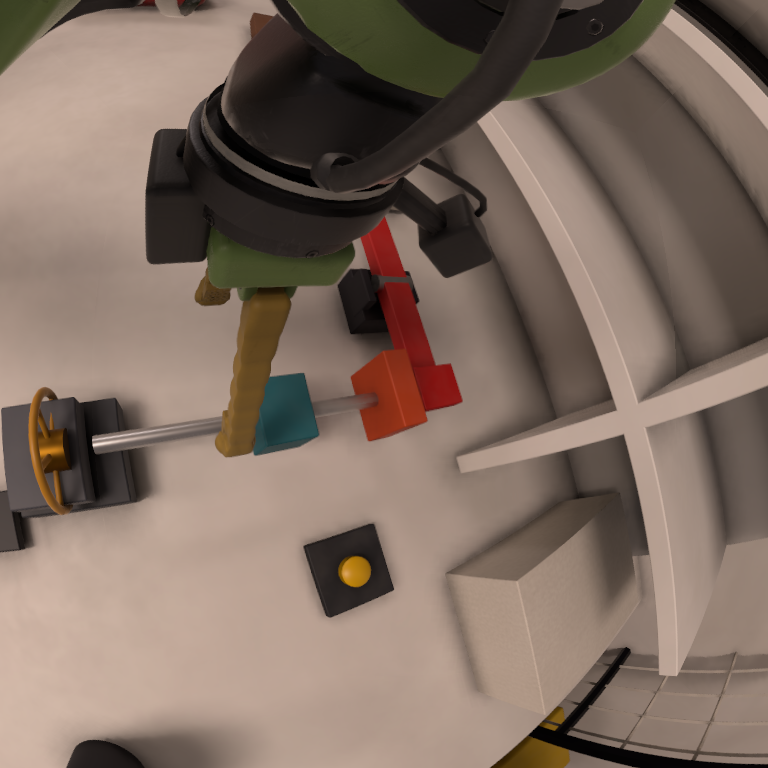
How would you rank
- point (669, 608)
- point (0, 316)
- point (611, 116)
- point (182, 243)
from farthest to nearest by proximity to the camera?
point (611, 116)
point (0, 316)
point (669, 608)
point (182, 243)

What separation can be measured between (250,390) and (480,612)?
416 millimetres

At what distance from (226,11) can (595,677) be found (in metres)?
2.404

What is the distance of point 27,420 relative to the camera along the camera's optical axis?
212mm

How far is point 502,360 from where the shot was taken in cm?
65.5

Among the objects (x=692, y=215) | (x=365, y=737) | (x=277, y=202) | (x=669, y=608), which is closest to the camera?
(x=277, y=202)

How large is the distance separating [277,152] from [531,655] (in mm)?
496

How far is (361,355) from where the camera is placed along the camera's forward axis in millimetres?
503

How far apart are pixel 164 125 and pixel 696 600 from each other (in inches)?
40.52

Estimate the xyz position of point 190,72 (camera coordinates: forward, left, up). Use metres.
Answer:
(0.512, 0.408, 0.656)

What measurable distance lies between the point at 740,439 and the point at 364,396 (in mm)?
578

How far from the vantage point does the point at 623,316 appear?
0.323 m

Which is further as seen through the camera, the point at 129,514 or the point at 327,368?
the point at 327,368

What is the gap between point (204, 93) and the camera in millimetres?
512

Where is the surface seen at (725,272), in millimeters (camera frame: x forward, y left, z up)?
(378, -519, 169)

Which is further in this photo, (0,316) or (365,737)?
(365,737)

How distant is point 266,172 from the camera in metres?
0.073

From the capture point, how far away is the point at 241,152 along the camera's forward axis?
7.6cm

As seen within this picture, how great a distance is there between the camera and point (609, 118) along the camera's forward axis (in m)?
0.468

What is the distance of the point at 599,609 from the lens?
411mm

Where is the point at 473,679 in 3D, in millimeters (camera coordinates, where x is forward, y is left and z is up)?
(419, -133, -438)

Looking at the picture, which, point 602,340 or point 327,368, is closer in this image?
point 602,340

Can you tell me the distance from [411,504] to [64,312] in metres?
0.496
